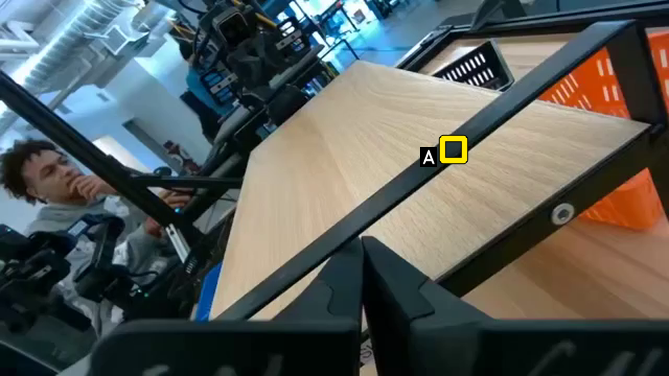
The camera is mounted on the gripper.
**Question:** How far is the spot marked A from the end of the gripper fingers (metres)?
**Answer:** roughly 0.041 m

